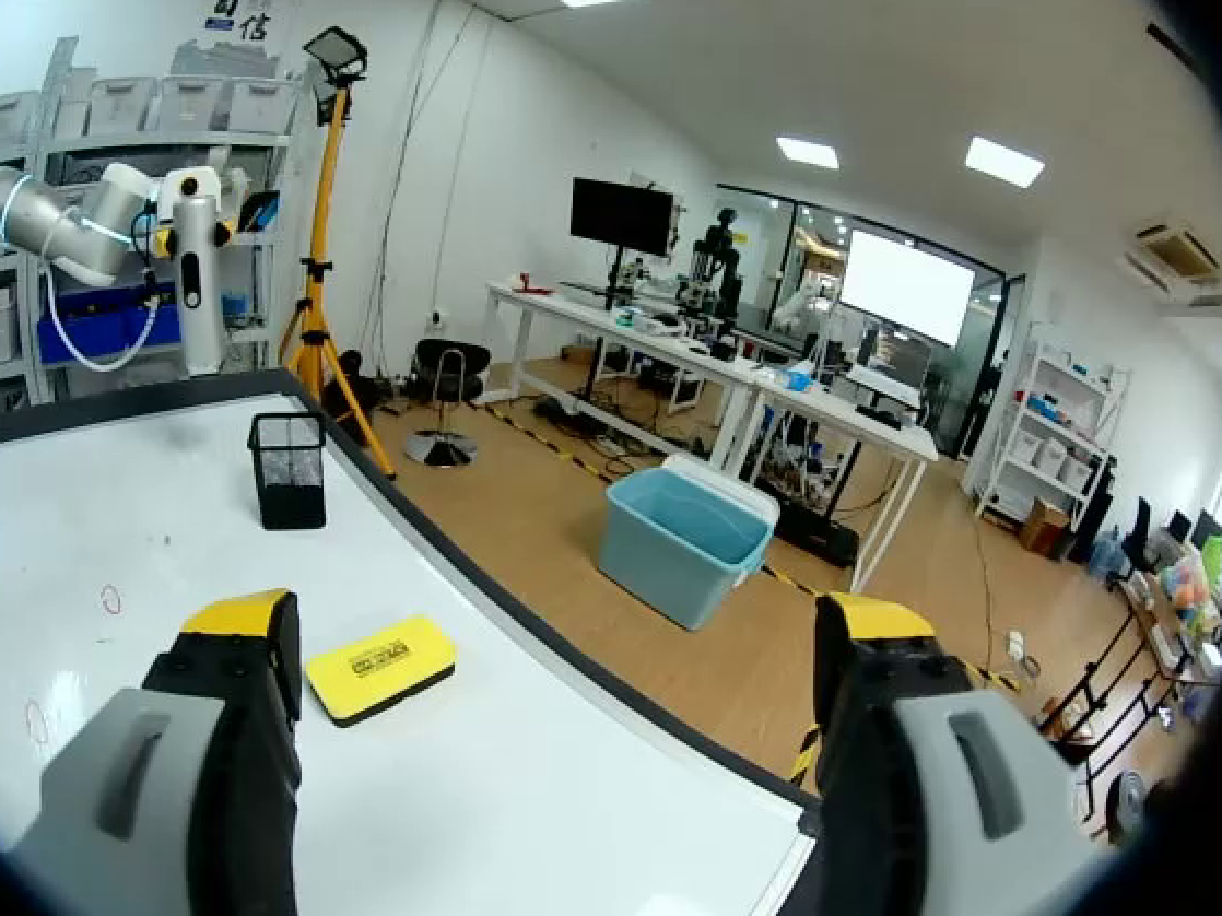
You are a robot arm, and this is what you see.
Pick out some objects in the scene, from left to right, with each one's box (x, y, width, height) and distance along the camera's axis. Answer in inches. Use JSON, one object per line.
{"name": "black mesh pen holder", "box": [247, 413, 79, 118], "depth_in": 14.5}
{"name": "yellow tripod", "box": [278, 83, 118, 396], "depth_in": 71.6}
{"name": "yellow whiteboard eraser", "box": [306, 616, 149, 110], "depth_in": 9.6}
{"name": "black stool", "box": [404, 339, 88, 129], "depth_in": 73.6}
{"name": "white table", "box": [481, 282, 275, 184], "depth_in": 65.9}
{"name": "black monitor", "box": [571, 177, 102, 79], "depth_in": 90.2}
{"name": "light blue plastic bin", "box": [599, 468, 173, 162], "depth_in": 52.4}
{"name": "white table", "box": [726, 369, 212, 223], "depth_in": 50.0}
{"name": "white projection screen", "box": [839, 230, 136, 118], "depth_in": 62.0}

